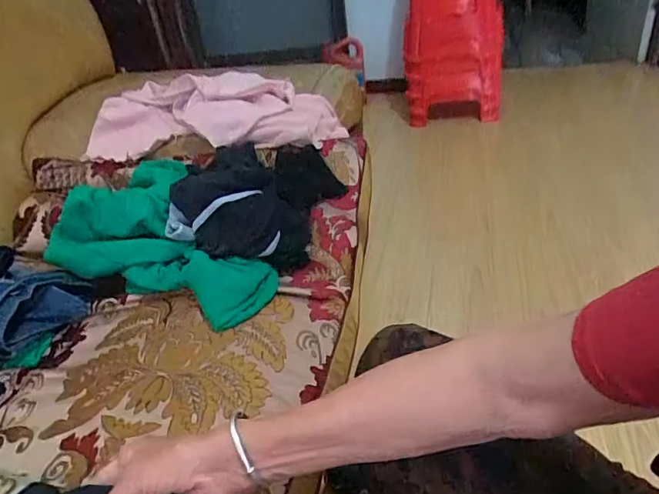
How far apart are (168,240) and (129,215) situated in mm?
67

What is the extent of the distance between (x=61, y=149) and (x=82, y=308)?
49.7 centimetres

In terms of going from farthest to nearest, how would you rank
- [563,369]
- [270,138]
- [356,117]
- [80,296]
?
1. [356,117]
2. [270,138]
3. [80,296]
4. [563,369]

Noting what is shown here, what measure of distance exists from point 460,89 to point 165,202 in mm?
2436

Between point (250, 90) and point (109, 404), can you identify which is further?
point (250, 90)

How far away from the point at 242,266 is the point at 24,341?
0.280 meters

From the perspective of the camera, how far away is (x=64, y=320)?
634 millimetres

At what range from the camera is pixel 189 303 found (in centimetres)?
60.9

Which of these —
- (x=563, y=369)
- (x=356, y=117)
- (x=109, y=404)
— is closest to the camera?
(x=563, y=369)

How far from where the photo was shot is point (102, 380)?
525 mm

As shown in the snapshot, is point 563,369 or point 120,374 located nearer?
point 563,369

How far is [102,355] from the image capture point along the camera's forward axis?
56.0cm

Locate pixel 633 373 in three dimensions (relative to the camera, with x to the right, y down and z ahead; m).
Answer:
(0.175, 0.073, 0.284)

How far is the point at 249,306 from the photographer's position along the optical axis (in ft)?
1.936

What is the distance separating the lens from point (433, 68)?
2.675 meters

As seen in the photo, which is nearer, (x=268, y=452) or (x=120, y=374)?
(x=268, y=452)

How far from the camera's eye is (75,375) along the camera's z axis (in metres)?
0.540

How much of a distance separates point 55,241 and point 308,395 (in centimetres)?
40.7

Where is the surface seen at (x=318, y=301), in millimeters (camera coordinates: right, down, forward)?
(-14, 69, 622)

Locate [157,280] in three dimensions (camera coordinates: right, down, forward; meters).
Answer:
(-0.218, 0.042, 0.624)

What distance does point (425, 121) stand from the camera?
8.759 ft

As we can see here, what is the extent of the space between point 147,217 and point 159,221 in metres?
0.020

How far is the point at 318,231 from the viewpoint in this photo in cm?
67.4
